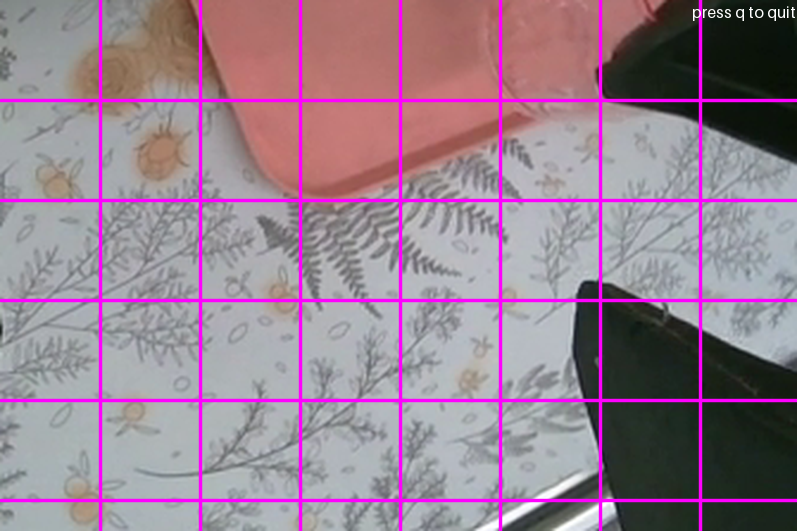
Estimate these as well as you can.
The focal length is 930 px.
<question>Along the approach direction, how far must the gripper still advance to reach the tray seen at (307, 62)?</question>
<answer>9.0 in</answer>
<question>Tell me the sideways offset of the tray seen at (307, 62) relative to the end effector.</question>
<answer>0.4 in right</answer>
